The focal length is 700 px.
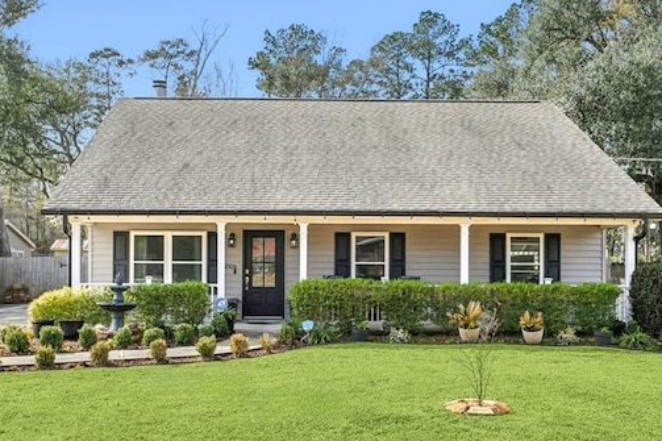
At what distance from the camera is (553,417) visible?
6.78 m

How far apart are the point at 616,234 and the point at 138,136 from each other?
2841 centimetres

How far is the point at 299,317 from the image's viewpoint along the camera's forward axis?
42.5 ft

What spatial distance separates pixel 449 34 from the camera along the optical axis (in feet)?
125

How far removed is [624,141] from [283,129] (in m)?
13.8

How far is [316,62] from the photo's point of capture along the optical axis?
1454 inches

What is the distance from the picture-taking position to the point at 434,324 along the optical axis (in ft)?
43.6

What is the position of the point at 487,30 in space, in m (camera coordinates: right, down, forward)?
(8.13, -9.83, 36.08)

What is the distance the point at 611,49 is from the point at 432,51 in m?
14.0

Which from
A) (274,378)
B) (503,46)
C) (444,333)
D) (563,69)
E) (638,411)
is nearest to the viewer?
(638,411)

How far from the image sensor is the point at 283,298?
15.6m

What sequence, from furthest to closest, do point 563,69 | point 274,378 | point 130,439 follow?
1. point 563,69
2. point 274,378
3. point 130,439

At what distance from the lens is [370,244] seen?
50.8 ft

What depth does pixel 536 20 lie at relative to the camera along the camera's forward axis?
93.5 ft

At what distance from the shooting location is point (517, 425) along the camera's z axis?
21.2ft

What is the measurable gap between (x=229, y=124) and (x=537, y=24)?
639 inches

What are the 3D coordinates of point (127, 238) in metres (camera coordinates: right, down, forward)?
(-4.50, 0.41, 15.46)

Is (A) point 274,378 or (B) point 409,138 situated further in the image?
(B) point 409,138

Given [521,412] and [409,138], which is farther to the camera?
[409,138]

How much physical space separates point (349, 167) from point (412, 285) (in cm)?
381

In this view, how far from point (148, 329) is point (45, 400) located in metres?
4.67

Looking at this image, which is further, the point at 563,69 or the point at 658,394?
the point at 563,69

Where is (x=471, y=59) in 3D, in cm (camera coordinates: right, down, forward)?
(760, -866, 3752)
